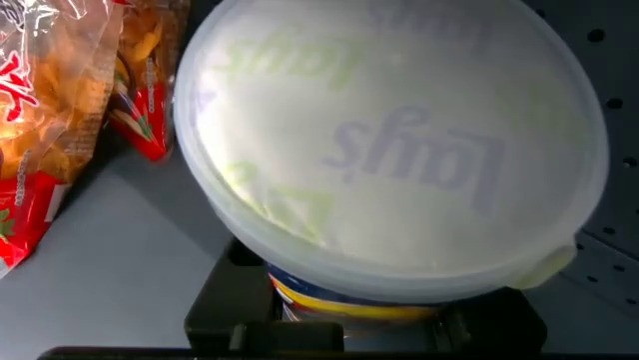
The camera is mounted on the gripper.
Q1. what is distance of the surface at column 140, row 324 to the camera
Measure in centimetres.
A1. 22.5 cm

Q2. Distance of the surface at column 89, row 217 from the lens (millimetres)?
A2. 273 mm

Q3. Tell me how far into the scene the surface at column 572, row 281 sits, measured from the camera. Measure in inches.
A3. 9.7 in

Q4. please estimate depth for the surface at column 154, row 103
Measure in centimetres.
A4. 28.2 cm

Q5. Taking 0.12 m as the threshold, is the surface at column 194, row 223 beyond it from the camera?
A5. yes

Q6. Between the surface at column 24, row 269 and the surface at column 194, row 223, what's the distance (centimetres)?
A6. 12.4 cm

